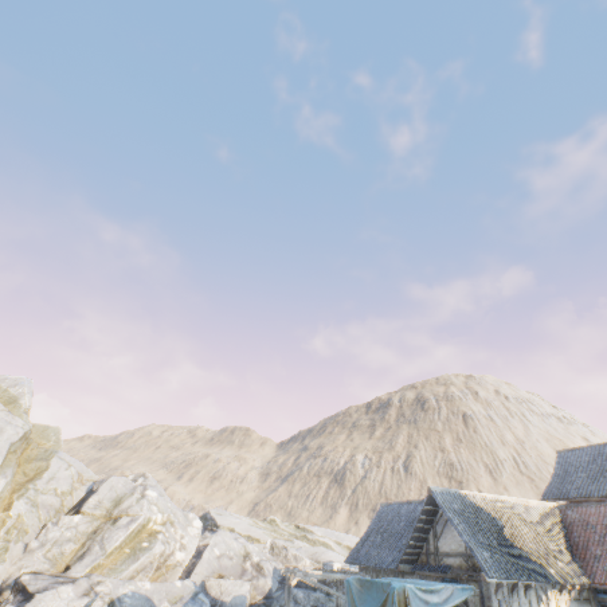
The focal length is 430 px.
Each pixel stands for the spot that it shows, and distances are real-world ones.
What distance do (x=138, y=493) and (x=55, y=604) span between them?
25.7ft

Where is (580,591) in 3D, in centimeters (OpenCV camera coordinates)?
(1061, 1100, 1623)

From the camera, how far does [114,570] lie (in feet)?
68.3

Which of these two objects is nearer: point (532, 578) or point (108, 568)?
point (532, 578)

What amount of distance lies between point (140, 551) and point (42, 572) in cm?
426

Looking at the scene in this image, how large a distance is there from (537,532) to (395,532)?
667 centimetres

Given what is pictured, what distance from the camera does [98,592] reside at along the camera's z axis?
19.3 metres

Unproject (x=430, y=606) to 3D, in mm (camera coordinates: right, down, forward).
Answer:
(4159, 9873, 13962)

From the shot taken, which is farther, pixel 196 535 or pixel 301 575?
pixel 196 535

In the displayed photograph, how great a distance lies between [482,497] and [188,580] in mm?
14685

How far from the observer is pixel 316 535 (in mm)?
38375

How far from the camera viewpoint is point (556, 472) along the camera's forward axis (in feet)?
82.6

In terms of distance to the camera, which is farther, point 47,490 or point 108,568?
point 47,490

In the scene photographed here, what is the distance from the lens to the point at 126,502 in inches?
977

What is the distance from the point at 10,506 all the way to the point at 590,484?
30110 millimetres

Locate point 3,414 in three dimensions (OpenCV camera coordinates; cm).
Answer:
(-1710, 635, 2496)

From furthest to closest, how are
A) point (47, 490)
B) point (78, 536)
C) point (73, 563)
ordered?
point (47, 490), point (78, 536), point (73, 563)

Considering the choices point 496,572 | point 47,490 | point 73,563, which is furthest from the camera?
point 47,490

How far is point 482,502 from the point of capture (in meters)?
18.3

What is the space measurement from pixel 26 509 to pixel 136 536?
18.9ft

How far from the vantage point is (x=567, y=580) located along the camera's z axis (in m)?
15.6

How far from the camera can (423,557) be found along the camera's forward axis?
1817cm

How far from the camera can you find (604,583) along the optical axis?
15.7 meters
